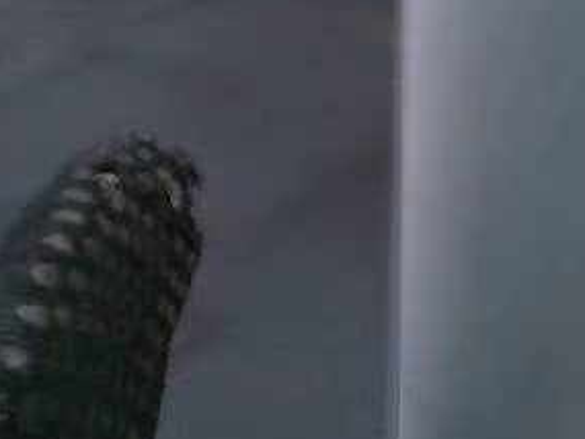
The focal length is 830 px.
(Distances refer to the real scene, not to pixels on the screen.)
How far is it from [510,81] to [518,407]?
33 millimetres

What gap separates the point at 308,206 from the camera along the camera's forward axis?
22.0cm

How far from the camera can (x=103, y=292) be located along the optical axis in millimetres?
74

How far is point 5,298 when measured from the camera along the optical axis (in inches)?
2.66

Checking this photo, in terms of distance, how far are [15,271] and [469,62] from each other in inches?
1.58

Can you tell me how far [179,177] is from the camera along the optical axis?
9.1 cm

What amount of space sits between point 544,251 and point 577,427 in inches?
0.81

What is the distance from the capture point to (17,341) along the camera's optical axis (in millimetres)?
65

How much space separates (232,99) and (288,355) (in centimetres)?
9.1

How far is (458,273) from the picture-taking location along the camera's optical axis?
73mm

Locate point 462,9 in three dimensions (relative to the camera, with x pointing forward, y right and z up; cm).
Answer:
(6.1, 1.3, 1.6)

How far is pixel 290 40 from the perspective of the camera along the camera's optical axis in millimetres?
268

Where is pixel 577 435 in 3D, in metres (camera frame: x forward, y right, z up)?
(0.076, 0.026, -0.020)

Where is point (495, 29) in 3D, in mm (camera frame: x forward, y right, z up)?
(59, 15, 14)

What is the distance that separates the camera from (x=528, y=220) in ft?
0.208

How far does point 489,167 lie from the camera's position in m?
0.063

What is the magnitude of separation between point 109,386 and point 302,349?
0.119 m

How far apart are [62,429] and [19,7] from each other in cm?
24.0
